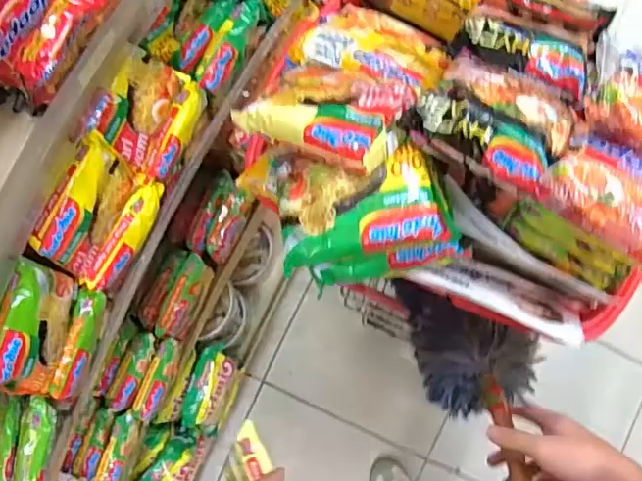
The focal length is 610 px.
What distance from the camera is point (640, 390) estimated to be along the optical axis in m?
1.167

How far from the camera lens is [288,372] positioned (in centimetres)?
128.4

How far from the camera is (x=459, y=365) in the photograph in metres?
0.613

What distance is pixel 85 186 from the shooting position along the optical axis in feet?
1.792

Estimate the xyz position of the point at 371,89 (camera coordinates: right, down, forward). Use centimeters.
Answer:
(3.7, -12.1, 47.0)

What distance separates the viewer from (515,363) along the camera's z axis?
0.621 metres

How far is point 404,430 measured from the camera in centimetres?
120.3

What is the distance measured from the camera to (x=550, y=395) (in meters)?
1.207

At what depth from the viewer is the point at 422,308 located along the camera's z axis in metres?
0.713

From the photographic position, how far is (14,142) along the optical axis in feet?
1.502
